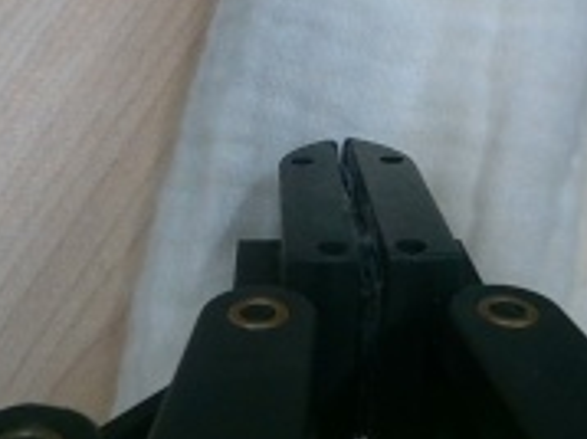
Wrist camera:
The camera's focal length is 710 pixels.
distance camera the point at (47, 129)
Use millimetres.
116
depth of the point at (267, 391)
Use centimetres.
6.3
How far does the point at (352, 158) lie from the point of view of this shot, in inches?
4.0
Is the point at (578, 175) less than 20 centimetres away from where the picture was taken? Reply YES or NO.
YES
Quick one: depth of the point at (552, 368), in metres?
0.065
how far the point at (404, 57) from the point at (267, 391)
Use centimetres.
6.7
